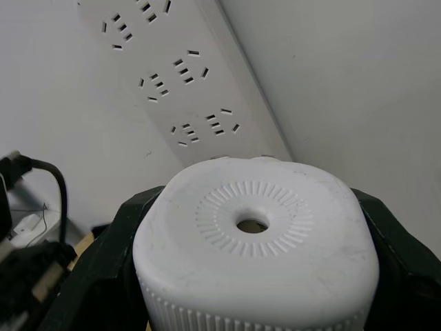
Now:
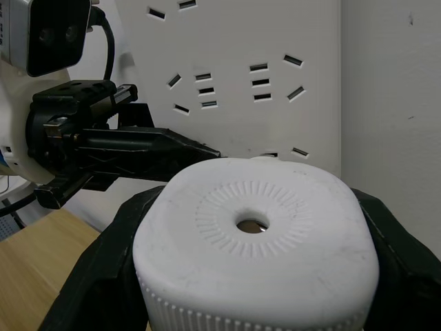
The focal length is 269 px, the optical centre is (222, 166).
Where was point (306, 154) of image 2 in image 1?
[228, 108]
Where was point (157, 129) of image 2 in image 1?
moved
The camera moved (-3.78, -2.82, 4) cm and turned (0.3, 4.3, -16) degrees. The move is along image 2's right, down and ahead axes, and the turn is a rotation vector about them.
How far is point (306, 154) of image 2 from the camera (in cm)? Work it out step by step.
In image 1: (228, 108)
Lens distortion: small
Corrected for the turn = (228, 108) rotated by (-0.3, -4.3, 16) degrees = (224, 111)
Parallax in x = 224 - 306 = -82 px
Pixels from centre = 224 - 222 = 2 px
Depth = (focal length * move right - pixels from centre * move ahead) / parallax = (269 * (-3.78) - 2 * 4) / (-82) = (-1016.82 - 8) / (-82) = -1024.82 / (-82) = 12.5 cm
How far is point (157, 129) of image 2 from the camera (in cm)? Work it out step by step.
In image 1: it moved, so can't triangulate
Depth ~ 12.7 cm
